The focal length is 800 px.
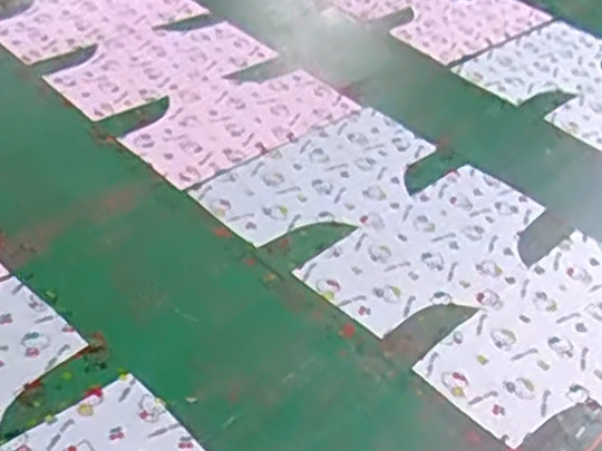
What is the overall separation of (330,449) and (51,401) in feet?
0.785

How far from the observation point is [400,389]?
739 mm

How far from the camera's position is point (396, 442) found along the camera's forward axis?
26.42 inches

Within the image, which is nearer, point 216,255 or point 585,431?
point 585,431

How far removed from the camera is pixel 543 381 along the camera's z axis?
76.5 cm

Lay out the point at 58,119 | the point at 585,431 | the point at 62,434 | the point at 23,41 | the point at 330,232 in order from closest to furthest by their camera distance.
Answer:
1. the point at 62,434
2. the point at 585,431
3. the point at 330,232
4. the point at 58,119
5. the point at 23,41

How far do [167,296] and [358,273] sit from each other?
0.215m

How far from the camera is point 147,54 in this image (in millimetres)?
1181

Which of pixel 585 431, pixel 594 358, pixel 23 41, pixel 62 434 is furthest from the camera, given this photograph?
pixel 23 41

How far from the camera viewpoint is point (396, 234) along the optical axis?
0.920m

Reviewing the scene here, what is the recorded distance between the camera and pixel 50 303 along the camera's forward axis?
0.757 meters

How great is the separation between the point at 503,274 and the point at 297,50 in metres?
0.638

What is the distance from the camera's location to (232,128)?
105.2 cm

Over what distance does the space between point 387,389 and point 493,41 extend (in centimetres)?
84.8

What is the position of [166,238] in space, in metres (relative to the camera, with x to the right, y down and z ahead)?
(-0.142, 0.014, 0.842)

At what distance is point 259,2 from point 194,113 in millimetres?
454

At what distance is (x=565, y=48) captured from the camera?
143.8 centimetres

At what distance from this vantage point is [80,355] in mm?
712

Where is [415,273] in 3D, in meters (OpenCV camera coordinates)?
(0.124, 0.052, 0.866)

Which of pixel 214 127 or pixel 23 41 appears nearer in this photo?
pixel 214 127

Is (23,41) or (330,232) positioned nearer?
(330,232)

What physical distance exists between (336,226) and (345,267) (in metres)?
0.074

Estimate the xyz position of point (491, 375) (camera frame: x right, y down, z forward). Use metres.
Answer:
(0.182, 0.144, 0.762)
